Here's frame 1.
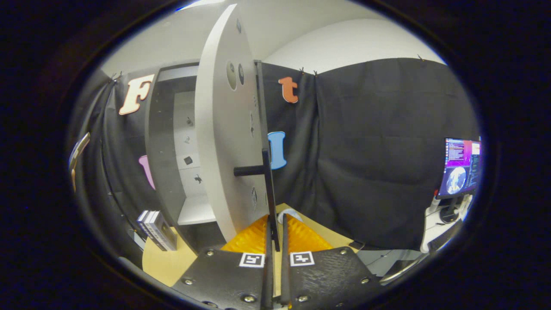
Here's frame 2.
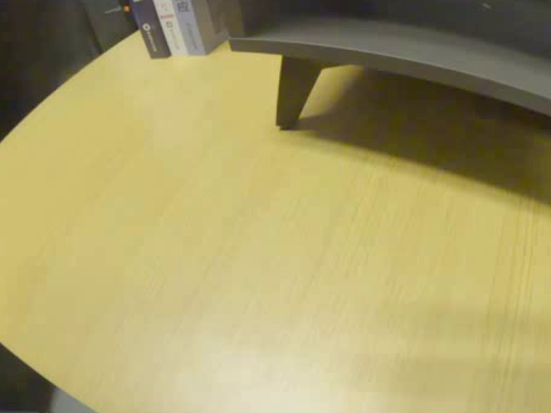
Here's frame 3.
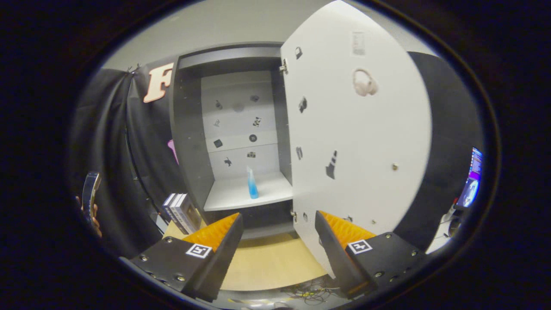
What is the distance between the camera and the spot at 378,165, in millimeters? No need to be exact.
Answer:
141
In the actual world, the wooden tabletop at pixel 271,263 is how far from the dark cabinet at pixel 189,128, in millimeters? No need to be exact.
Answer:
697
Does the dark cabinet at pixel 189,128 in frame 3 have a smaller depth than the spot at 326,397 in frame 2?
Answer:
no
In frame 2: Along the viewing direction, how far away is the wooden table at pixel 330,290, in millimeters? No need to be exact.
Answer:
266
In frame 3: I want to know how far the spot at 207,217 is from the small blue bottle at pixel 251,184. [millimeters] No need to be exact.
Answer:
227
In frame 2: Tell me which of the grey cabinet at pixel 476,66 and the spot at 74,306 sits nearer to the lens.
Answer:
grey cabinet at pixel 476,66
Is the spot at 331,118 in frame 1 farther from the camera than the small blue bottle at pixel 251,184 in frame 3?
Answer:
yes
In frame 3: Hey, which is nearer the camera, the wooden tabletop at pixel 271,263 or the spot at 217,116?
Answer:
wooden tabletop at pixel 271,263
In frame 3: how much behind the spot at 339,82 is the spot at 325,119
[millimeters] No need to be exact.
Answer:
63
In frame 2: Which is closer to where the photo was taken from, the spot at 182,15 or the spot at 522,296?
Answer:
spot at 522,296
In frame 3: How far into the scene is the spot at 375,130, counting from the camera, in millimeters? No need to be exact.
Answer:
136
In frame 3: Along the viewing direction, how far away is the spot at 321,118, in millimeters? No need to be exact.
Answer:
245
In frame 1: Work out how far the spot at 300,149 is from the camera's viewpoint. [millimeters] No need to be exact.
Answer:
1245
